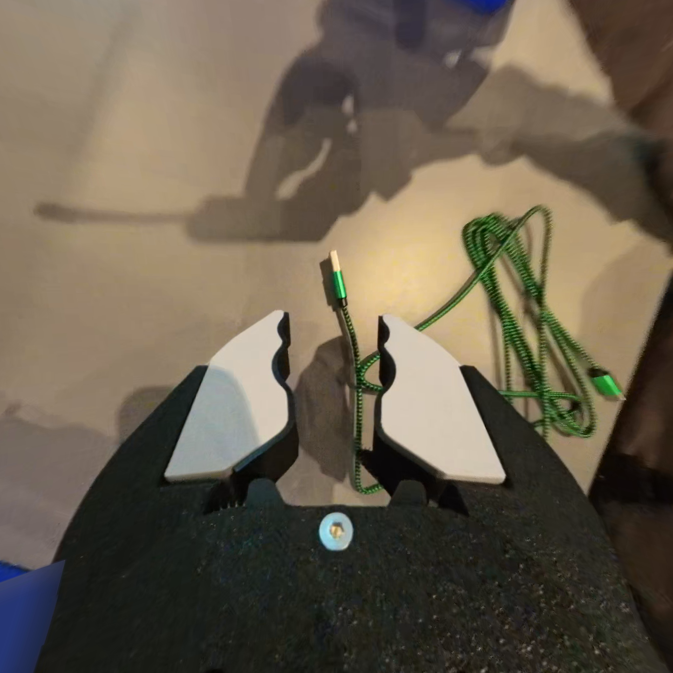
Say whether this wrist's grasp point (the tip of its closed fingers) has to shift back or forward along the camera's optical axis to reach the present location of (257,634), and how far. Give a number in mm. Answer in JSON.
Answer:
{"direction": "back", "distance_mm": 105}

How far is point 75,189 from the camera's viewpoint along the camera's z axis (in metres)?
0.16

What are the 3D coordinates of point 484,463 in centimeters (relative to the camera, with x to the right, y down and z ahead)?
(3.3, 2.8, 6.3)

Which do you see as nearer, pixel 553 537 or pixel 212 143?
pixel 553 537

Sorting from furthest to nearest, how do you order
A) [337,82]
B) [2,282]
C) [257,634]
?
[337,82] > [2,282] > [257,634]

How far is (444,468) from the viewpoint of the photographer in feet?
0.20

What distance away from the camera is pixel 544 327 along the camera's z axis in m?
0.20

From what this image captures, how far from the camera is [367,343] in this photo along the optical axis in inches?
7.31

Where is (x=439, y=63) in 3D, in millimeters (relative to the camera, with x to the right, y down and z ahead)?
(71, -189, 195)

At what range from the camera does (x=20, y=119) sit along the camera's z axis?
0.16 meters

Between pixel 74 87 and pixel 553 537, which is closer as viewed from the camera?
pixel 553 537

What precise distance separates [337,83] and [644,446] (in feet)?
1.07

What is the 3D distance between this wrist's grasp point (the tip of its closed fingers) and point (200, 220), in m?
0.11

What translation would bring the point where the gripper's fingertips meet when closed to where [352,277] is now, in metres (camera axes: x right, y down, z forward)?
(0.011, -0.029, 0.042)

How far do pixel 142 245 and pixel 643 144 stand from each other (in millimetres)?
366

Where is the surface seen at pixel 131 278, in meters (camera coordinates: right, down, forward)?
(-0.121, -0.034, 0.167)

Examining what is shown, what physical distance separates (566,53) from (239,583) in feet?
1.15

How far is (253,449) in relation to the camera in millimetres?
66

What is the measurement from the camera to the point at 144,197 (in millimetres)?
168

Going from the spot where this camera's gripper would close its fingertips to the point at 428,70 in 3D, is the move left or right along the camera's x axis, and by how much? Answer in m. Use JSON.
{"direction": "right", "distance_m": 0.064}

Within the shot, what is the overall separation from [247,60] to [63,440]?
0.25 m

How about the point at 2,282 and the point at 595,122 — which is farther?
the point at 595,122

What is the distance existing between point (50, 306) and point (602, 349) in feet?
1.19

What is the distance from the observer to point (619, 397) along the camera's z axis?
200mm

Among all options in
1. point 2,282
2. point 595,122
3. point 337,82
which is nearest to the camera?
point 2,282

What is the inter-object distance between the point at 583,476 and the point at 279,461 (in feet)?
0.81

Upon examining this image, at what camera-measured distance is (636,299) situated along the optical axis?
213 mm
